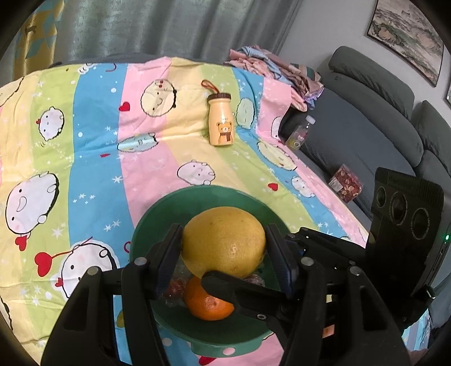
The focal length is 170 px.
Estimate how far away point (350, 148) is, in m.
0.568
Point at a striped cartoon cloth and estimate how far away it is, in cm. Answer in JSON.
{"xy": [84, 141], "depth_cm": 29.2}
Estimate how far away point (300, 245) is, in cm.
13.0
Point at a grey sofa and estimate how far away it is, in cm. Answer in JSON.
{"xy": [366, 127], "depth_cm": 56.7}
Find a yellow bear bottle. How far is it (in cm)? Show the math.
Pixel: (220, 121)
Edges: (208, 120), (233, 118)
Apparent size = sqrt((233 - 208)^2 + (120 - 118)^2) = 25 px
True size: about 6.3 cm
Depth = focal length * true size / apparent size = 170 * 6.3 / 25 = 42.8 cm
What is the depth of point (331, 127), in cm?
60.8
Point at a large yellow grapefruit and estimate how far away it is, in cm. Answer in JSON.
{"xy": [224, 242], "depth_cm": 9.5}
